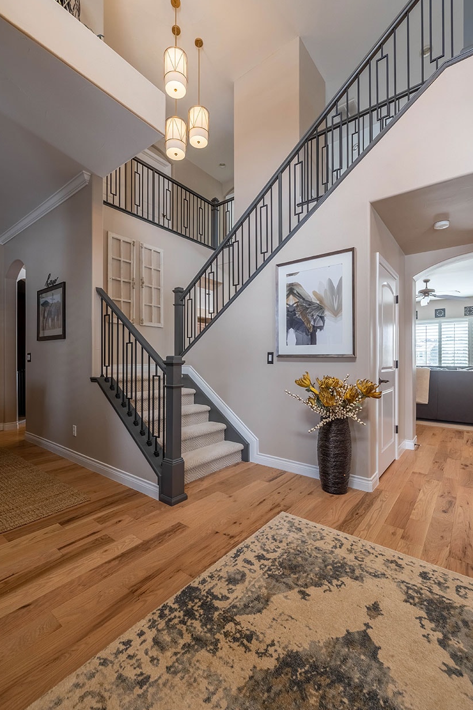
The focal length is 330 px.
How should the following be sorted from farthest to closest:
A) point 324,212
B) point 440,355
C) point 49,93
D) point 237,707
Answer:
point 440,355 → point 324,212 → point 49,93 → point 237,707

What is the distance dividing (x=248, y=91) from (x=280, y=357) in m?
4.51

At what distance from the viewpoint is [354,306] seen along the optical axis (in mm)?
2983

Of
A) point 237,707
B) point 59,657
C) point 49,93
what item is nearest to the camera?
point 237,707

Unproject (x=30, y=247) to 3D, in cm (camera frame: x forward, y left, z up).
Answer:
(467, 290, 151)

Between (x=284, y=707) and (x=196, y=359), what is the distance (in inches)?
135

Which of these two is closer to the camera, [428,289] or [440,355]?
[428,289]

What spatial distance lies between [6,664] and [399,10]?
719 centimetres

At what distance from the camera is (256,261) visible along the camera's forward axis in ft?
13.6

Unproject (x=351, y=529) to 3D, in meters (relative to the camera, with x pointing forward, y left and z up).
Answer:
(2.27, -0.79, -1.20)

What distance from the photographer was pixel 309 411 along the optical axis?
3277 mm

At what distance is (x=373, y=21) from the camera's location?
4477mm

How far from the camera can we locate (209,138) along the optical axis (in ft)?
22.5

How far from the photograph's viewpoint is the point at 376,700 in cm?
111

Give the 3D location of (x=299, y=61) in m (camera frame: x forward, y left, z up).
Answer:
(4.74, -0.90, 4.18)

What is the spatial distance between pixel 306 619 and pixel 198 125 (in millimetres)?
4586

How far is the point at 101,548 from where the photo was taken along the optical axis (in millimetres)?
2031

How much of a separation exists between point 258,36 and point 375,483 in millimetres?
5971

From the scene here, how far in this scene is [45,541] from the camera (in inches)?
83.8

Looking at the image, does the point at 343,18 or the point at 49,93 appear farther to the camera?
the point at 343,18

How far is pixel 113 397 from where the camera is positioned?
3236mm

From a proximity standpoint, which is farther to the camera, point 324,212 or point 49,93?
point 324,212

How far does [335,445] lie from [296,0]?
5415mm
